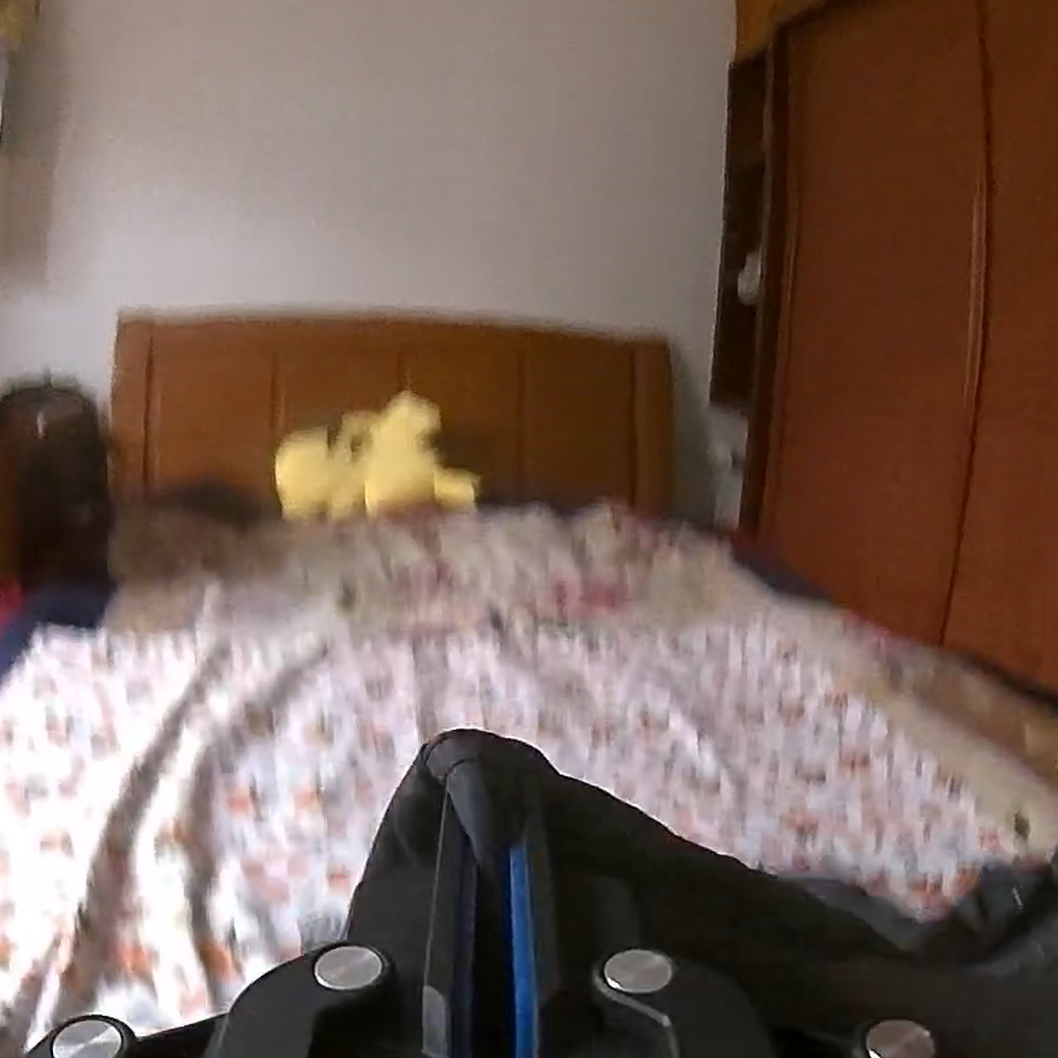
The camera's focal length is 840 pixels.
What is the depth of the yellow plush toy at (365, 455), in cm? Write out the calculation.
Real size ≈ 37.5 cm
Opposite edges: (275, 464), (435, 449)
Size in pixels = √((435 − 275)² + (464 − 449)²) = 161 px
Distance from the camera = focal length × real size ÷ size in pixels = 840 × 37.5 ÷ 161 = 195.7 cm
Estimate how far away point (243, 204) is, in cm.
194.4
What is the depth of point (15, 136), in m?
1.724
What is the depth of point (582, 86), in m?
2.039
